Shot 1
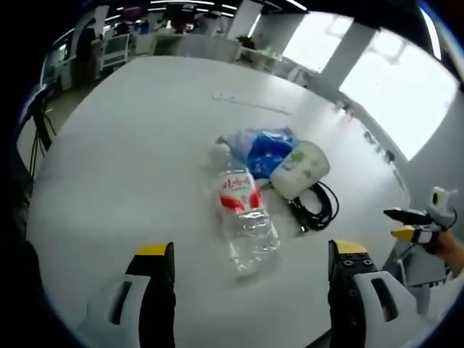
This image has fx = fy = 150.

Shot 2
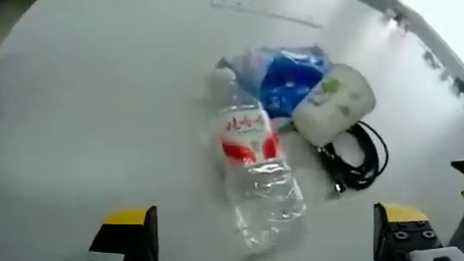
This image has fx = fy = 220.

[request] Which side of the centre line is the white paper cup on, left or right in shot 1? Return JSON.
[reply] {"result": "right"}
